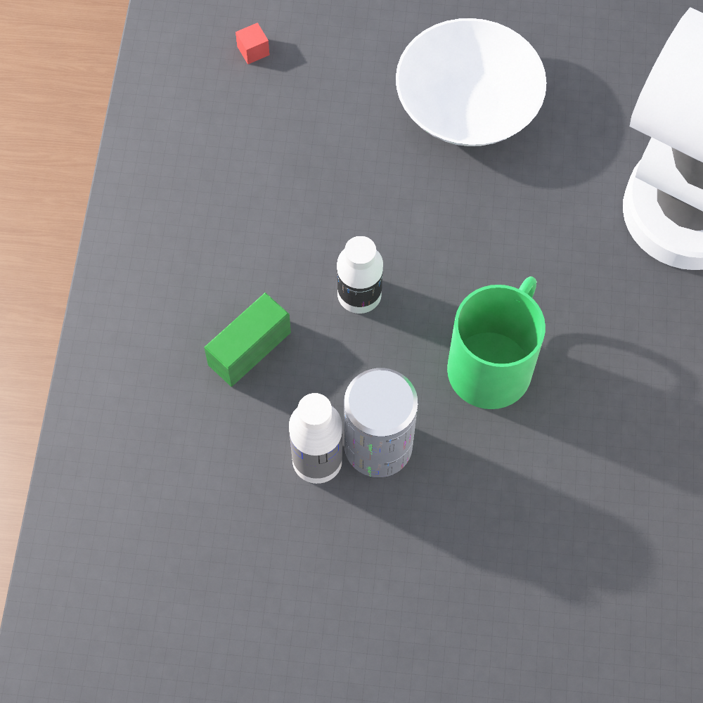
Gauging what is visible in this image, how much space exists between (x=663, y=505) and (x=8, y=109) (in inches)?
61.70

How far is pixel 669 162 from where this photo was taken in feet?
4.461

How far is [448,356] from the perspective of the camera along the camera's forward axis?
142.9 centimetres

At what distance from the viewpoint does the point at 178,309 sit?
144.9cm

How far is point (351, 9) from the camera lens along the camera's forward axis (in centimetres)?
160.0

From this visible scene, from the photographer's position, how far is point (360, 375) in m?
1.291

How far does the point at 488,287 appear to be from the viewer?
134.3 cm

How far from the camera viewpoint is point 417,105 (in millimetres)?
1529

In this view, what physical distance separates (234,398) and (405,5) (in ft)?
1.660

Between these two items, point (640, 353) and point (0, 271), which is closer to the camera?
point (640, 353)

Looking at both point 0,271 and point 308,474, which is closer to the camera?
point 308,474

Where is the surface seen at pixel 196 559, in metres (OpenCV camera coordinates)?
(-0.146, 0.196, 1.344)

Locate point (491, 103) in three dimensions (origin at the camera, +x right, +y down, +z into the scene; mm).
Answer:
(151, -268, 1545)

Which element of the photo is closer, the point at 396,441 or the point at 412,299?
the point at 396,441

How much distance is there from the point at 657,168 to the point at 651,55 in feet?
0.845

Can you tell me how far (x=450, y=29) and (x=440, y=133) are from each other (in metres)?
0.119

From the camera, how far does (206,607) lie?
1.326m
